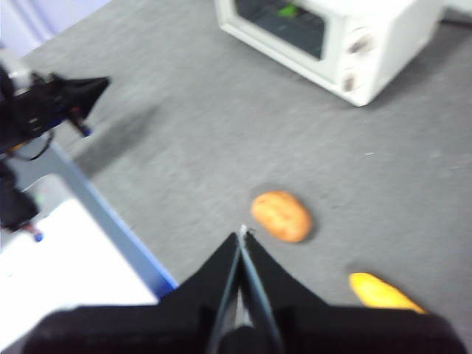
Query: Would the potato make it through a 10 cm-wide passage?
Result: yes
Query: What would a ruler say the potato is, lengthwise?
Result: approximately 9.2 cm
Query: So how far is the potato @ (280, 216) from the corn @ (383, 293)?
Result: approximately 16.2 cm
